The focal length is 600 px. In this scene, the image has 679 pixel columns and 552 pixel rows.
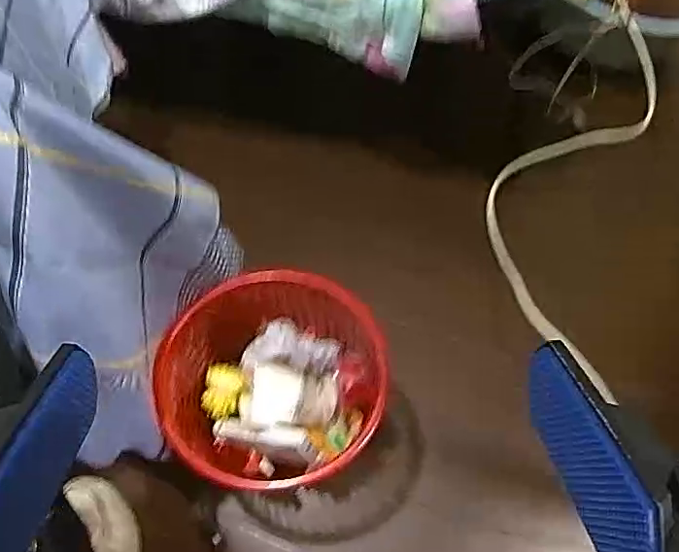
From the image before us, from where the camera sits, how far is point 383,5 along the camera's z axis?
0.596 m

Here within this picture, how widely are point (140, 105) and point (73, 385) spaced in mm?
930

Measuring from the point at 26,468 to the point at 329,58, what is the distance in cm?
95.3

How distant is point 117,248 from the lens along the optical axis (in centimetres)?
45.6

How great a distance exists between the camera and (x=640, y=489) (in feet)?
0.249

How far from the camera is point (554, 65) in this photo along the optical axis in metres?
0.897

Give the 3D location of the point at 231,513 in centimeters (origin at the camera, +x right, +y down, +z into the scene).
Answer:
(-11.7, 27.0, 63.0)

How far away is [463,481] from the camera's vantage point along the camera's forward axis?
2.067ft

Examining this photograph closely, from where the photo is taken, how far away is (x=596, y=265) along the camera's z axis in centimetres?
73.7

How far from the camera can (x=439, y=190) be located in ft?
2.665

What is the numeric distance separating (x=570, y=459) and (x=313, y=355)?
0.482 metres

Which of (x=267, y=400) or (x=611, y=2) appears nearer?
(x=267, y=400)

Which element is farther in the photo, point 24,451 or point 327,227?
point 327,227

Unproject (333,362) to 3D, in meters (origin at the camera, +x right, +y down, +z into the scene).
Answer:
(-0.005, 0.085, 0.580)

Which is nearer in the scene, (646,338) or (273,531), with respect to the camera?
(273,531)

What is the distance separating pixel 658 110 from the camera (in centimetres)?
85.5

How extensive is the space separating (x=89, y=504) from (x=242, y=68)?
719mm

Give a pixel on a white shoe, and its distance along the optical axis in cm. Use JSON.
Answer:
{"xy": [109, 539], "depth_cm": 56.2}
